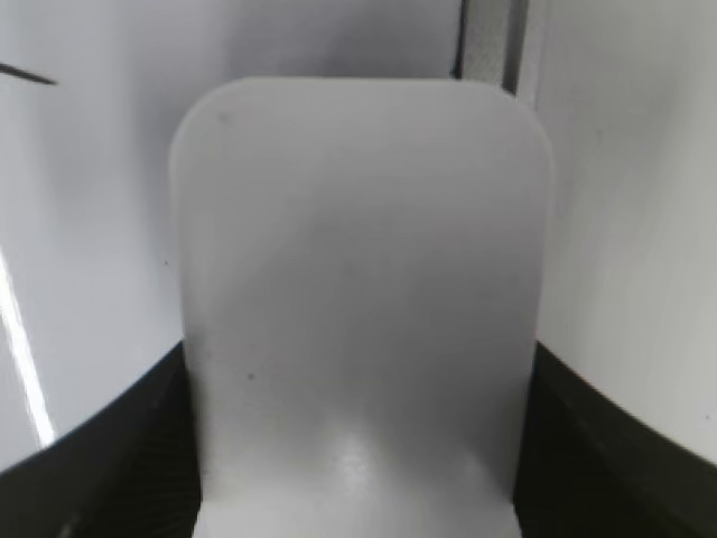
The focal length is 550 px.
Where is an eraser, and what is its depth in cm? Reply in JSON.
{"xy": [359, 293], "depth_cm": 9.0}
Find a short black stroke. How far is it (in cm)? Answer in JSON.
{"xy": [28, 75], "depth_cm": 13.2}
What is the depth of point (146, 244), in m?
0.150
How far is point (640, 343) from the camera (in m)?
0.170
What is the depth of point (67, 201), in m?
0.144
